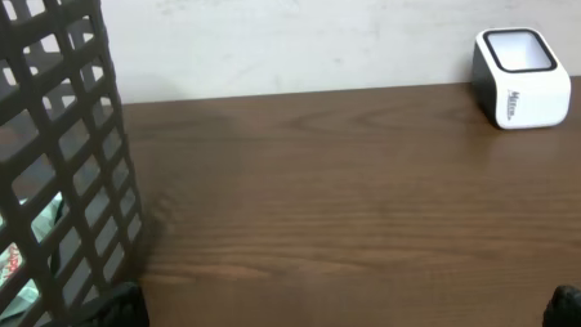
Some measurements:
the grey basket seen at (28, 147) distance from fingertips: 7 inches
